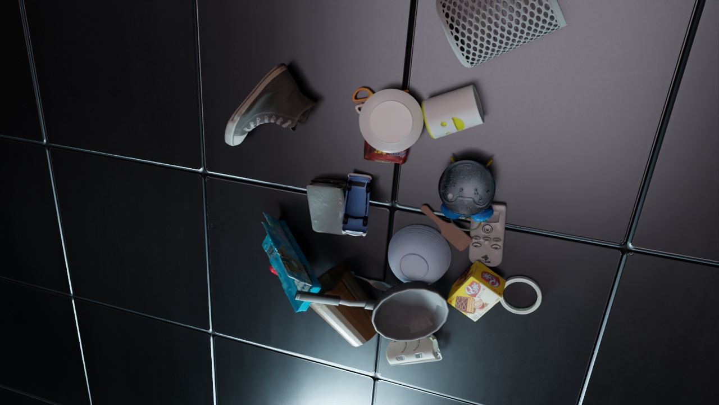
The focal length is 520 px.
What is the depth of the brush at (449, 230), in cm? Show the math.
Edge pixels: (420, 207), (468, 246)
Physical span across the line of sight ~ 13.9 cm
Apparent span = sqrt((468 - 420)**2 + (246 - 207)**2) = 62 px
Distance = focal length * physical span / apparent span = 520 * 13.9 / 62 = 116.6 cm
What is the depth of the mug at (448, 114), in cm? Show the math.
Edge pixels: (423, 121), (480, 103)
Physical span across the line of sight ~ 11.9 cm
Apparent span = sqrt((480 - 423)**2 + (121 - 103)**2) = 60 px
Distance = focal length * physical span / apparent span = 520 * 11.9 / 60 = 103.1 cm
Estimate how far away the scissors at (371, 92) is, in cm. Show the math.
Edge pixels: (355, 110), (408, 89)
Physical span across the line of sight ~ 12.3 cm
Apparent span = sqrt((408 - 355)**2 + (110 - 89)**2) = 57 px
Distance = focal length * physical span / apparent span = 520 * 12.3 / 57 = 112.2 cm
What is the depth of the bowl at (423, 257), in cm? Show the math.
Edge pixels: (387, 253), (451, 253)
Physical span across the line of sight ~ 14.6 cm
Apparent span = 451 - 387 = 64 px
Distance = focal length * physical span / apparent span = 520 * 14.6 / 64 = 118.6 cm
